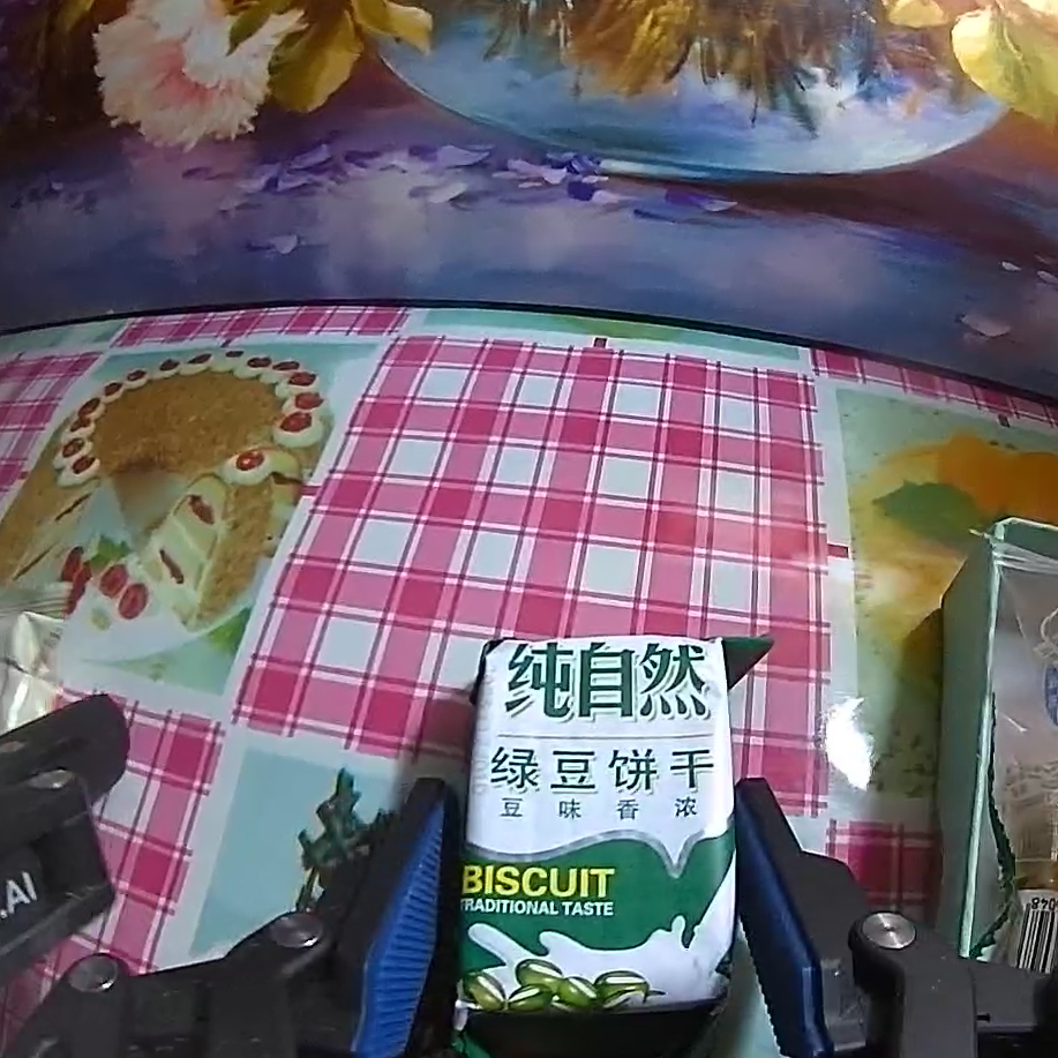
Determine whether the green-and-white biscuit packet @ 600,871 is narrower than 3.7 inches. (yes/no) yes
